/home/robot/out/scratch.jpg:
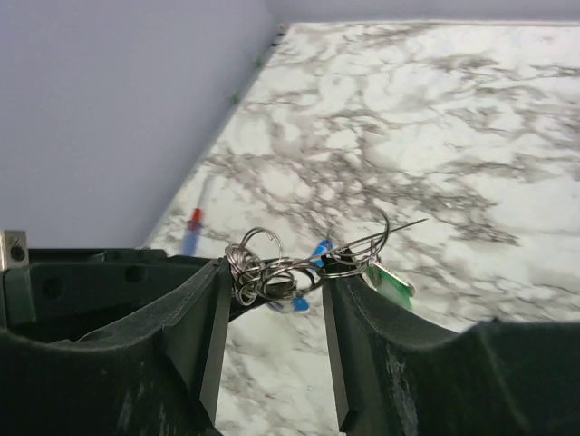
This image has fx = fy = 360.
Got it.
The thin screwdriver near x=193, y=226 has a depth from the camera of twenty-four inches.
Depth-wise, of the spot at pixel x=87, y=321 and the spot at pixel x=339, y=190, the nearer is the spot at pixel x=87, y=321.
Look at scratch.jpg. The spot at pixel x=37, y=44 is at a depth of twenty inches.
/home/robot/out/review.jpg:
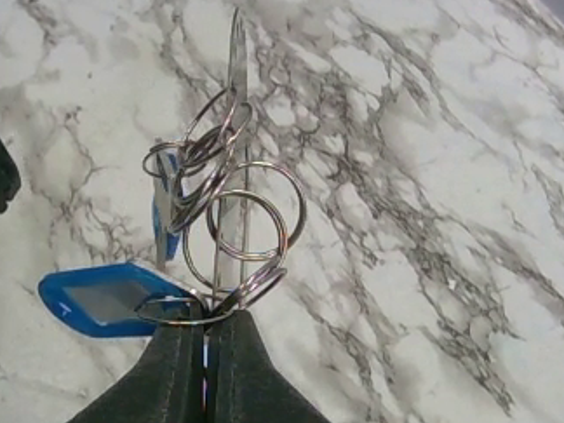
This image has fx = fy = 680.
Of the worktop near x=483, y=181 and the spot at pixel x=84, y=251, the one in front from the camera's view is the spot at pixel x=84, y=251.
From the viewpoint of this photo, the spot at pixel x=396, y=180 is twenty inches away.
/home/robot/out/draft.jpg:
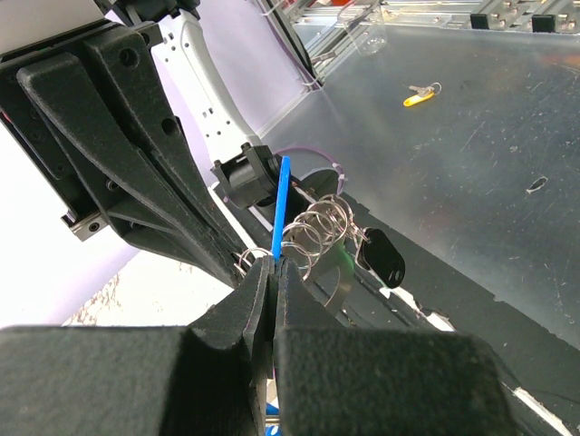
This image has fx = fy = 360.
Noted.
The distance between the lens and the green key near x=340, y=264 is eight inches.
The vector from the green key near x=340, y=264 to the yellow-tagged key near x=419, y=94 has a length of twenty inches.
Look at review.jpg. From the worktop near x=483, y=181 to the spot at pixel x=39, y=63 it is thirteen inches.
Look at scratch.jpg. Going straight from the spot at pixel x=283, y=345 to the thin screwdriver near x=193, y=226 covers eleven inches.
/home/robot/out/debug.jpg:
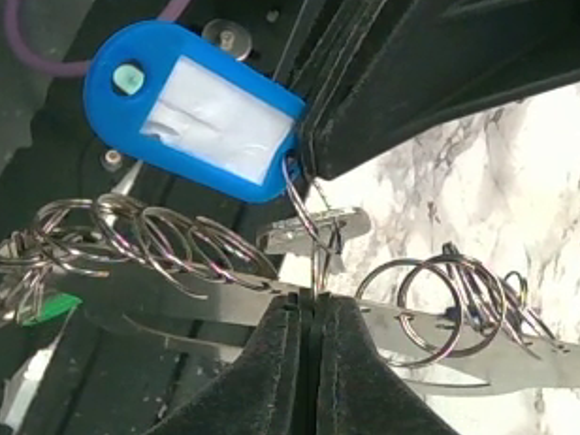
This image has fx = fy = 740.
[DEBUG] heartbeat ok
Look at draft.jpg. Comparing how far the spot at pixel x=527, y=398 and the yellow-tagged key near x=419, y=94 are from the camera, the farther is the yellow-tagged key near x=419, y=94.
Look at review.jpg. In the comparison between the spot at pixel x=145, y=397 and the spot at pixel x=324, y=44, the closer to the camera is the spot at pixel x=145, y=397.
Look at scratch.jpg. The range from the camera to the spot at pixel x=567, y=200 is sixteen inches.
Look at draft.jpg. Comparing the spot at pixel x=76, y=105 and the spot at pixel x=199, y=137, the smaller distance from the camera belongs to the spot at pixel x=76, y=105.
